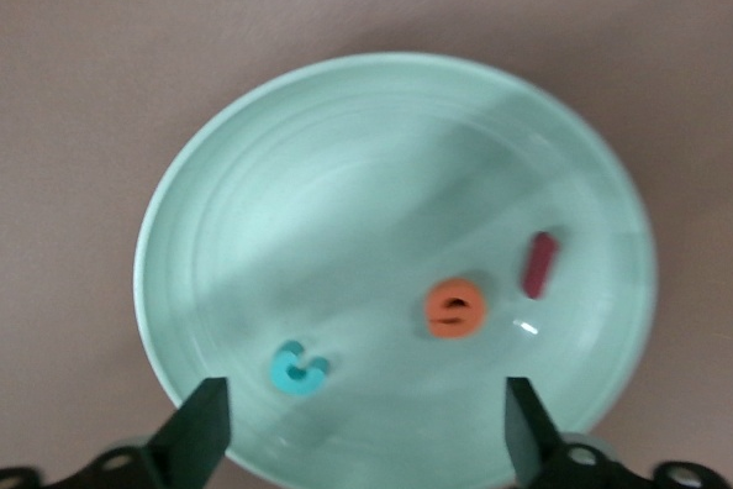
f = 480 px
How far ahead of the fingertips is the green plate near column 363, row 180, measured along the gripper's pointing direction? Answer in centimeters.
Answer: 3 centimeters
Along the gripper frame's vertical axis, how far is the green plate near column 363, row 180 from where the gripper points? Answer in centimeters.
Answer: up by 7 centimeters
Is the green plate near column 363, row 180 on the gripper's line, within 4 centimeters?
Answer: no
